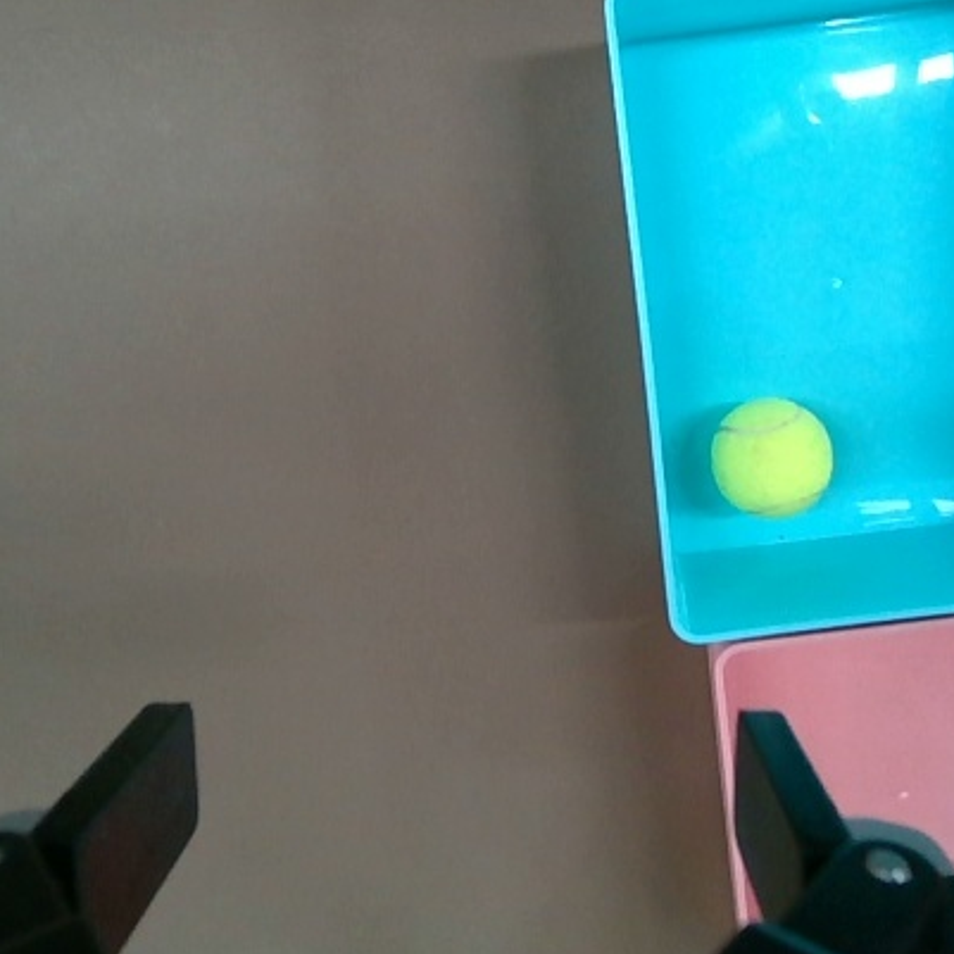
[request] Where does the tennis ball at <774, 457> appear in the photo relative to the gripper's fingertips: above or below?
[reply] above
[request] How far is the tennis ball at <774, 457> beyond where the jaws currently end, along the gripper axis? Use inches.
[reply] about 12.9 inches
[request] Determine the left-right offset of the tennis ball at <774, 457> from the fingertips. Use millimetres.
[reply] right by 142 millimetres
